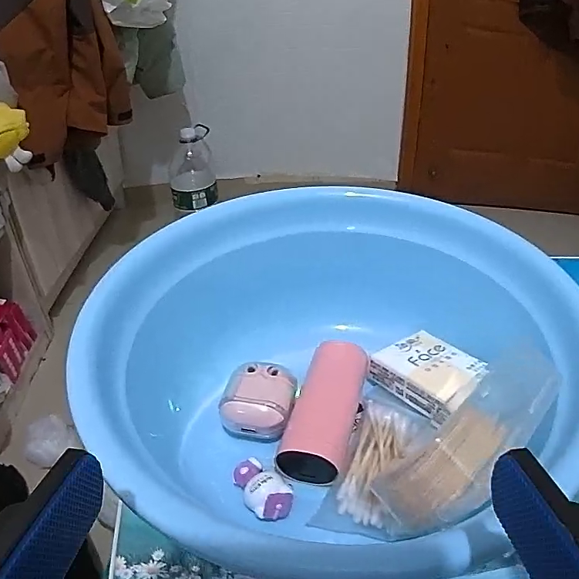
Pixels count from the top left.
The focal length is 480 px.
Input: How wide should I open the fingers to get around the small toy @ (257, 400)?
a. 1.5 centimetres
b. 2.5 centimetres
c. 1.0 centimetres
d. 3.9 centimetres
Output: d. 3.9 centimetres
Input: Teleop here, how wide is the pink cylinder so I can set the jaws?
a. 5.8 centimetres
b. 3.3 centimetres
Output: b. 3.3 centimetres
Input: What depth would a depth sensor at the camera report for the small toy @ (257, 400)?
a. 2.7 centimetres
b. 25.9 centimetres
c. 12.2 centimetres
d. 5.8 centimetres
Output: b. 25.9 centimetres
